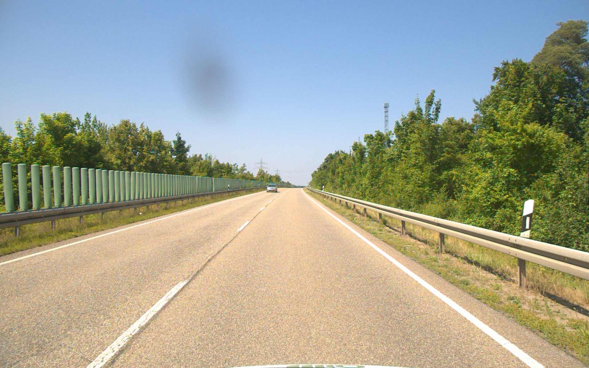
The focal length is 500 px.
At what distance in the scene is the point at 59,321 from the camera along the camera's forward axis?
5.38 meters

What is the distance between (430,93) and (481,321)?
2244cm

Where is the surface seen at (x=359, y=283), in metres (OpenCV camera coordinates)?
(0.93, 1.52, 7.67)

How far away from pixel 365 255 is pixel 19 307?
6.77 meters

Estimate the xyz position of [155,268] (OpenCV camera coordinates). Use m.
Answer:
(-2.56, 1.49, 8.82)

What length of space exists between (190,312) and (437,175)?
2305cm

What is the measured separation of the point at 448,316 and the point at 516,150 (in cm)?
1312

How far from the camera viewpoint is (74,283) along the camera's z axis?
7508 mm

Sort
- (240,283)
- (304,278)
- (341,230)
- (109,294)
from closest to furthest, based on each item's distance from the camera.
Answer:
(109,294) → (240,283) → (304,278) → (341,230)

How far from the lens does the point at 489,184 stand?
56.2 feet

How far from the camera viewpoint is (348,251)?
11.4 meters

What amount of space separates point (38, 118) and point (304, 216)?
14.7 m

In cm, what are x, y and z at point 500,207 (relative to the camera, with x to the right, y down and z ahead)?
(700, 87, 1722)

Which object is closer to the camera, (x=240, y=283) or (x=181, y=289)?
(x=181, y=289)

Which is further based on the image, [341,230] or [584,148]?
[341,230]

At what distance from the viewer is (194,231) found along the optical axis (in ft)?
50.2

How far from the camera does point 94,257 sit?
399 inches

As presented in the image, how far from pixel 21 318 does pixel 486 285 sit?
6.40m

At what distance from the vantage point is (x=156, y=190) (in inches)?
1033

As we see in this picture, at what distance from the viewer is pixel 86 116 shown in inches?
1219

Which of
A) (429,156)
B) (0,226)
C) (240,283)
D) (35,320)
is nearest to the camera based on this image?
(35,320)

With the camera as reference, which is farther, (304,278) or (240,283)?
(304,278)

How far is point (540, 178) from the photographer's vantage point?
46.8 ft
